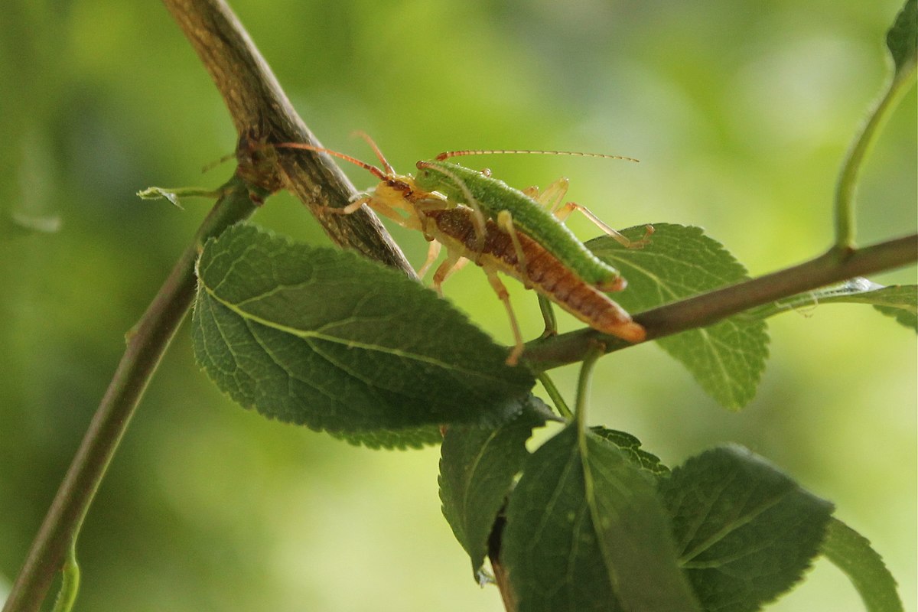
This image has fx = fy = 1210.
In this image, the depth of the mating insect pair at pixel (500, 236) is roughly 9cm.
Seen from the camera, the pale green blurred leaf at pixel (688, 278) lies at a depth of 9cm.
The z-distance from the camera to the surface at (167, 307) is 9cm.
